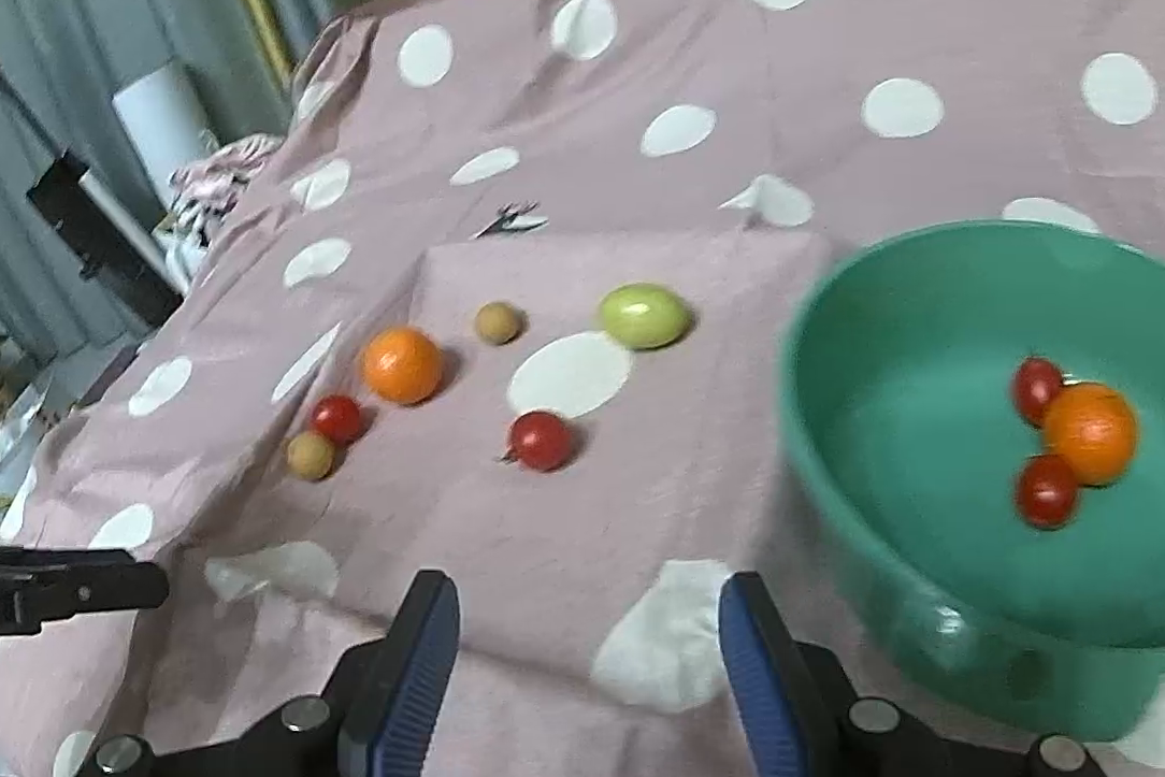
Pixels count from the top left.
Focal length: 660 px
object length the green fruit near x=642, y=313 (inches) ... 1.9
grip width for the green fruit near x=642, y=313 (inches) ... 1.4
Euclidean distance the orange near x=1089, y=425 to the cherry tomato near x=1048, y=488 (inches) ... 1.3
further back: the green fruit near x=642, y=313 or the orange near x=1089, y=425 ... green fruit
true distance the green fruit near x=642, y=313 to the green bowl near x=940, y=507 (inches) ... 7.1
the green bowl camera distance (inches) ... 9.2
